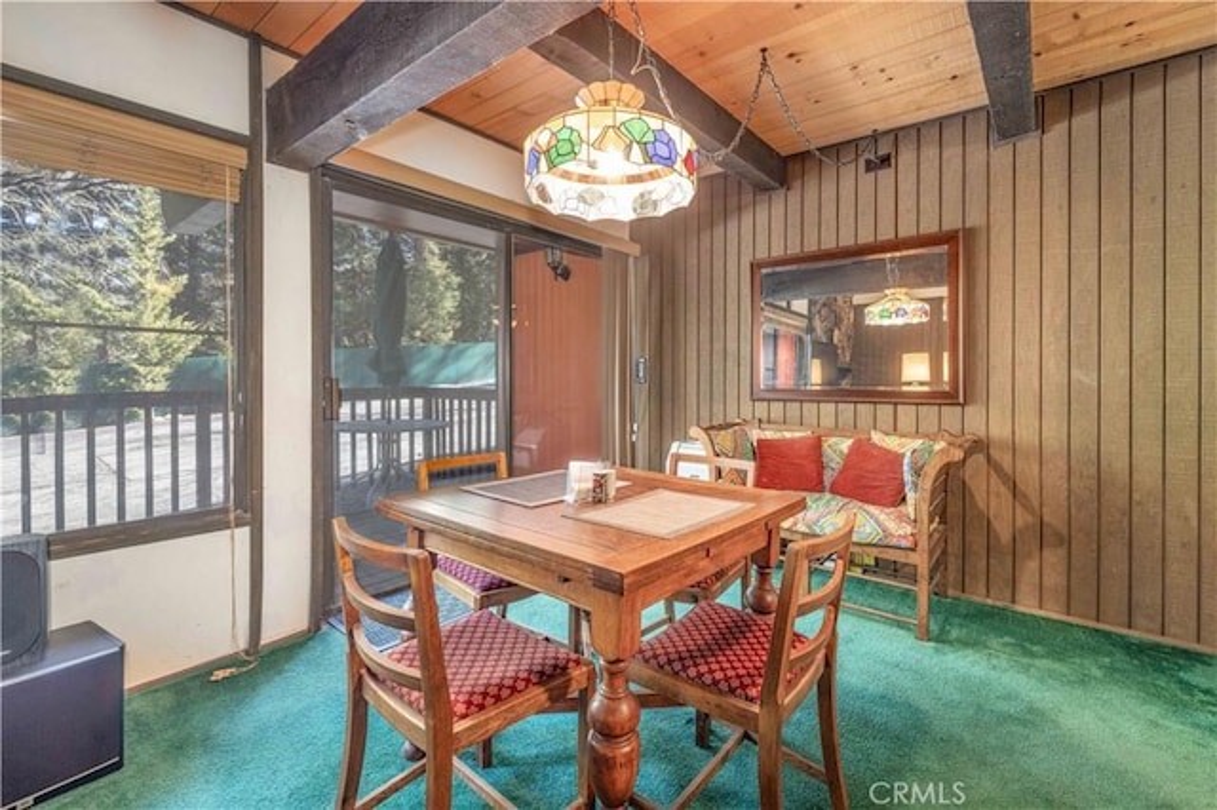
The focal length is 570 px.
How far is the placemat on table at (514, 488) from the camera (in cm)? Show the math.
Edges: (461, 489), (566, 471)
Physical span ≈ 37.9 cm
Span in the image = √((566 − 461)² + (489 − 471)²) = 107 px
Distance from the camera = focal length × physical span ÷ span in the image = 570 × 37.9 ÷ 107 = 201.9 cm
